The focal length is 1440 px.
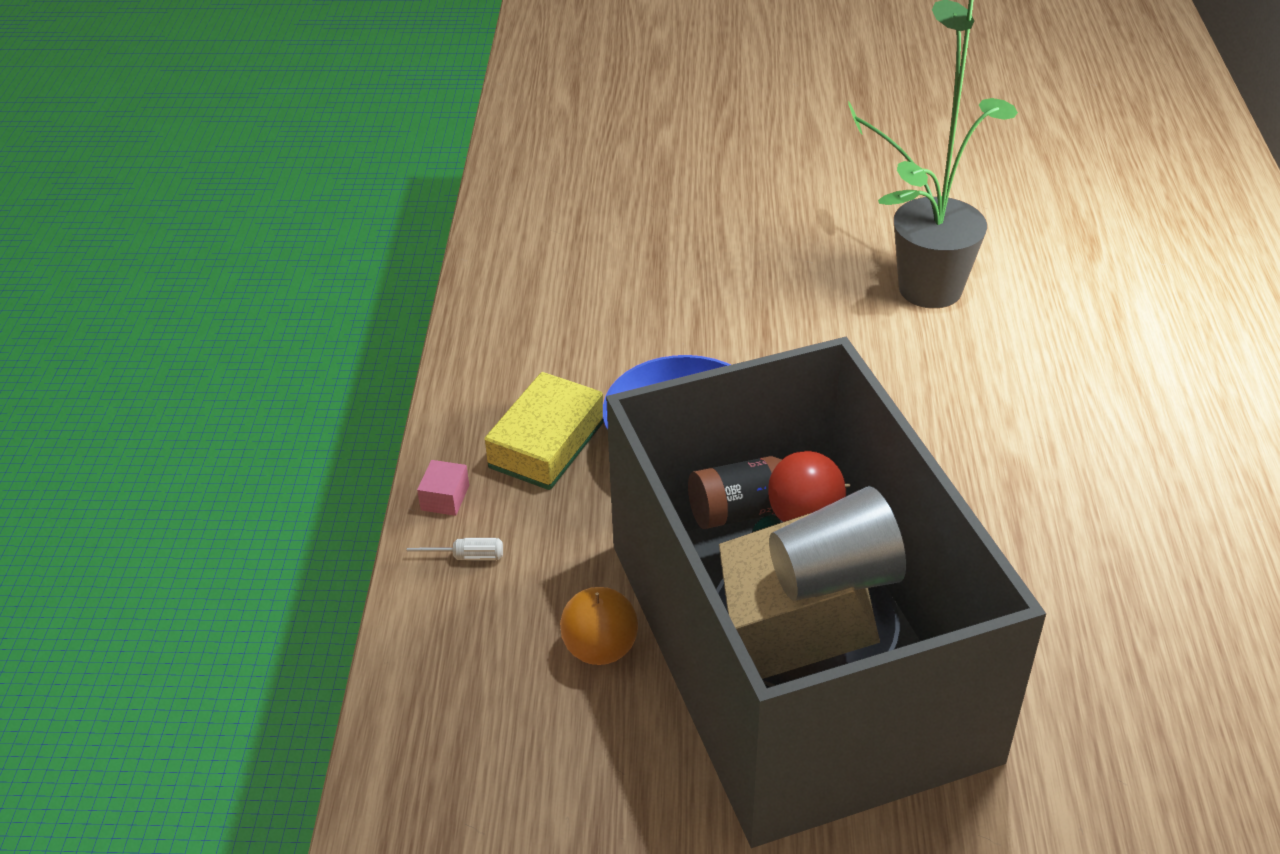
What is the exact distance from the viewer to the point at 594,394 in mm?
1294

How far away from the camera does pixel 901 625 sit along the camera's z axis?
1.139m

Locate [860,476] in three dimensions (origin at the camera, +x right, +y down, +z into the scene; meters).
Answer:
(0.178, 0.040, 1.163)

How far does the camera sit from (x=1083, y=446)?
4.219 feet

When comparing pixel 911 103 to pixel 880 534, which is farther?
pixel 911 103

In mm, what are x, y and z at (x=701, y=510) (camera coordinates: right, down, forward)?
(48, 65, 1125)

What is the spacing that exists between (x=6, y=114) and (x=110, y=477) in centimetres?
116.0

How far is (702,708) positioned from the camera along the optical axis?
104.0cm

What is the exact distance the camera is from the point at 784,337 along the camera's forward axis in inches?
55.32

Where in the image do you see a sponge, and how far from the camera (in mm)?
(544, 430), 1261 mm

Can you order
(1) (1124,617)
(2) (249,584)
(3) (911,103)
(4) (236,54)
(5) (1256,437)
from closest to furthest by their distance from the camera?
(1) (1124,617) → (5) (1256,437) → (3) (911,103) → (2) (249,584) → (4) (236,54)

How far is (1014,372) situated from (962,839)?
50.8cm

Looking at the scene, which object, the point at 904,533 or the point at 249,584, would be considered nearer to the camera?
the point at 904,533

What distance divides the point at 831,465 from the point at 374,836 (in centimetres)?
42.5

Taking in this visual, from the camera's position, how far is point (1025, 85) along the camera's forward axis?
174.3cm

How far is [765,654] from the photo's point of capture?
3.388 ft

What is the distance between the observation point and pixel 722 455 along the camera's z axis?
1170 millimetres

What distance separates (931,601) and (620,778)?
0.267 m

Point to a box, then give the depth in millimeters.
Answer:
(785, 620), 1009 millimeters
